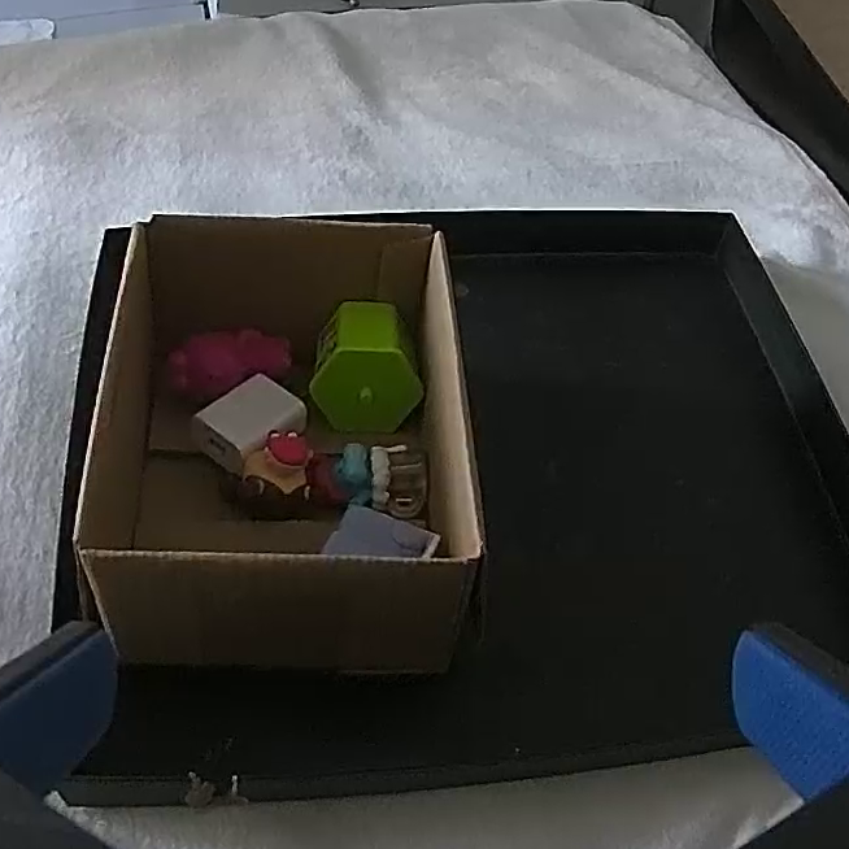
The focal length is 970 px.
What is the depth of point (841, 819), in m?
0.069
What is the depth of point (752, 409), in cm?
51.6
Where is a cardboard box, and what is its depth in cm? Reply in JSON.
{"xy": [195, 582], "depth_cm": 32.4}
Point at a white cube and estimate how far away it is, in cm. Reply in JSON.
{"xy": [260, 406], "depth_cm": 44.8}
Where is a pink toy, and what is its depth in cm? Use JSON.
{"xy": [210, 365], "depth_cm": 45.5}
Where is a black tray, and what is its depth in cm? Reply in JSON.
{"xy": [614, 336], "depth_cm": 54.8}
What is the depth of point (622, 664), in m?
0.403
